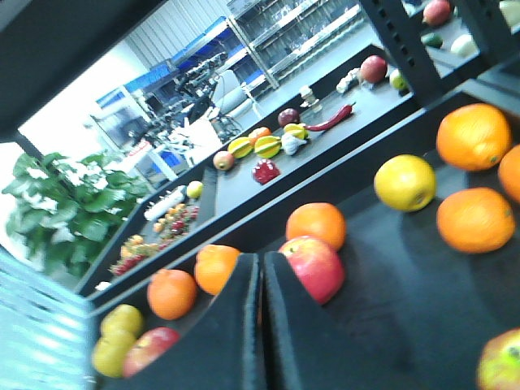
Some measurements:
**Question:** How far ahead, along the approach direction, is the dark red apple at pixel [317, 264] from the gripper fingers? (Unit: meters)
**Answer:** 0.358 meters.

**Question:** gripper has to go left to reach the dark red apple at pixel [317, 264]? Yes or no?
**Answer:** No.

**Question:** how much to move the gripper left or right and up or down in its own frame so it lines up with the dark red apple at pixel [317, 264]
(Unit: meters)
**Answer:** Right by 0.078 meters, down by 0.218 meters.

